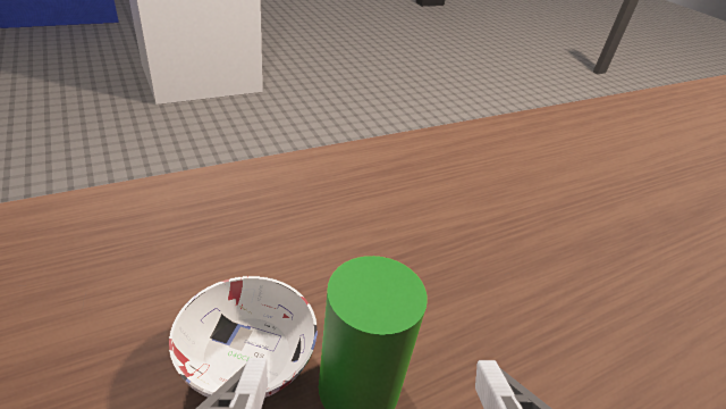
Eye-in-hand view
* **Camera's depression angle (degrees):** 39°
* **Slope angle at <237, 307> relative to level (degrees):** 46°
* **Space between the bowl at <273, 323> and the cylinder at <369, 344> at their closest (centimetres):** 0.5 cm
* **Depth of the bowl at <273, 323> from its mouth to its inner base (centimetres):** 2.2 cm
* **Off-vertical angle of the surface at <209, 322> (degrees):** 45°
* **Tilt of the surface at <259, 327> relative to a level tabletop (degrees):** 0°
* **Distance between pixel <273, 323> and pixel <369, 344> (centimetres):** 10.7 cm
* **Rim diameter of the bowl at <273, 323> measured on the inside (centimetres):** 7.9 cm
